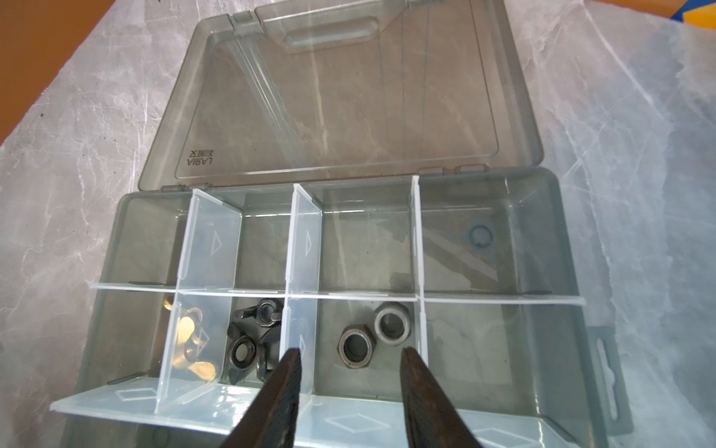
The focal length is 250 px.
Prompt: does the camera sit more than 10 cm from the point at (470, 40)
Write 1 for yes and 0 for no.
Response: 1

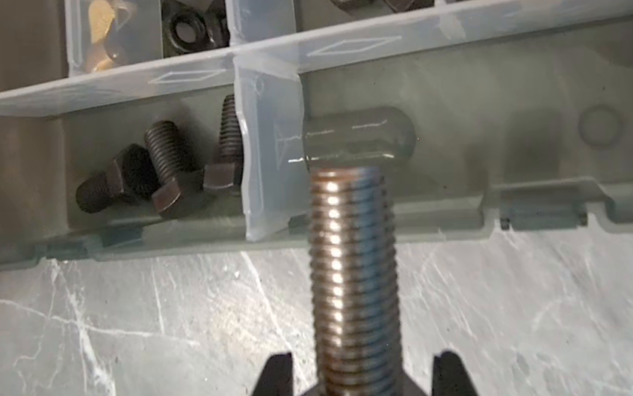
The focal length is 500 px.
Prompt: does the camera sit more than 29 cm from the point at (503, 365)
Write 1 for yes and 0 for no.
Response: 0

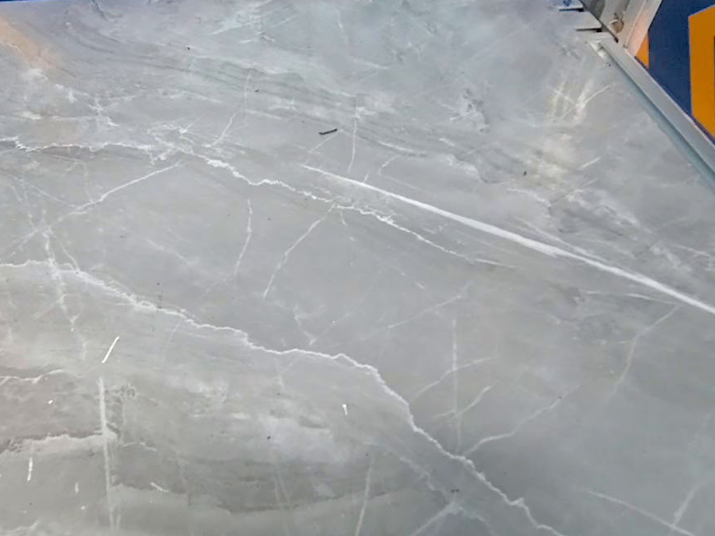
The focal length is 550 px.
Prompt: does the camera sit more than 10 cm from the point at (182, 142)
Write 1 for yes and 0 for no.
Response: 1

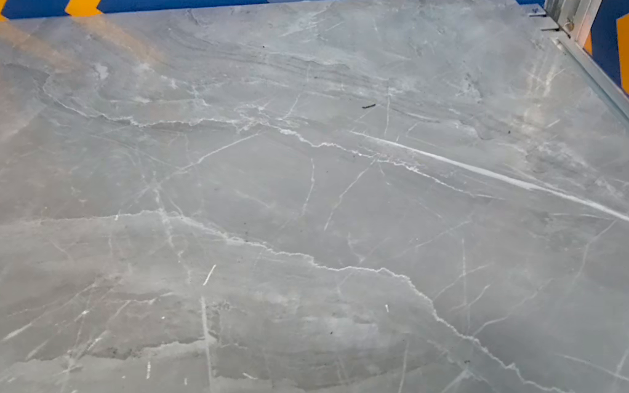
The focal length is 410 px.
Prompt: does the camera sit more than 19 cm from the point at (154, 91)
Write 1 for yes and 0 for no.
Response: 1

